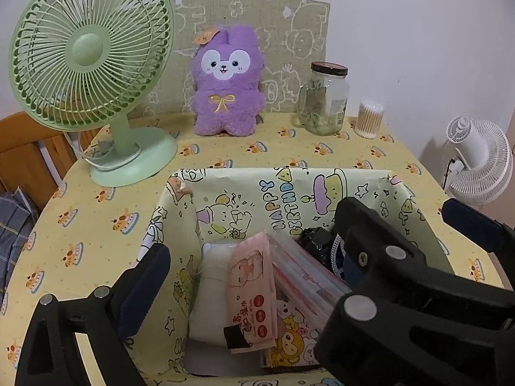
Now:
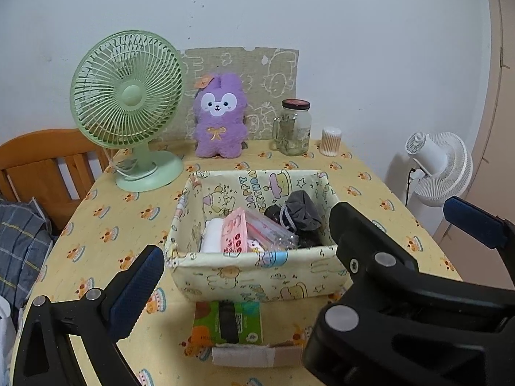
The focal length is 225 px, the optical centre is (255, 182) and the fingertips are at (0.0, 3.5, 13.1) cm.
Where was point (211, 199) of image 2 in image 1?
[210, 214]
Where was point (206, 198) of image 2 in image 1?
[201, 213]
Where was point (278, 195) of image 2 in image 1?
[324, 210]
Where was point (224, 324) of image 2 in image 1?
out of view
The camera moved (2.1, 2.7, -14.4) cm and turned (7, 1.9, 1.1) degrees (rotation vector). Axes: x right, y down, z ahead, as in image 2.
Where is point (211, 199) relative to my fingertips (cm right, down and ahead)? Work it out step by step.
Same point in image 1: (210, 214)
Lens distortion: small
Corrected for the turn = (210, 214) rotated by (-7, -1.9, -1.1) degrees = (202, 244)
Shift in y = 244 - 199 = 45 px
Pixels from centre = 244 - 182 = 62 px
Depth = (focal length * move down - pixels from centre * move ahead) / shift = (225 * 2.7 - 62 * (-14.4)) / 45 = (607.5 - (-892.8)) / 45 = 1500.3 / 45 = 33.3 cm
Right of the camera = (x - centre x) * depth / focal length = (211 - 255) * 33.3 / 225 = -6.5 cm
Down from the camera = (y - centre y) * depth / focal length = (199 - 182) * 33.3 / 225 = 2.5 cm
Offset = (right, down, depth) - fingertips = (-6.5, 2.5, 33.3) - (0.0, 3.5, 13.1) = (-6.5, -1.0, 20.2) cm
Is that point where the fingertips would close? no
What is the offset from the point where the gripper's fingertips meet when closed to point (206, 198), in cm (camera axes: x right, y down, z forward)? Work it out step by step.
Same point in image 1: (201, 213)
Lens distortion: small
Corrected for the turn = (201, 213) rotated by (-7, -1.9, -1.1) degrees = (192, 243)
Shift in y = 243 - 198 = 45 px
Pixels from centre = 243 - 182 = 61 px
Depth = (focal length * move down - pixels from centre * move ahead) / shift = (225 * 2.7 - 61 * (-14.4)) / 45 = (607.5 - (-878.4)) / 45 = 1485.9 / 45 = 33.0 cm
Right of the camera ~ -7.4 cm
Down from the camera ~ 2.4 cm
Offset = (right, down, depth) - fingertips = (-7.4, 2.4, 33.0) - (0.0, 3.5, 13.1) = (-7.4, -1.1, 19.9) cm
Is that point where the fingertips would close? no
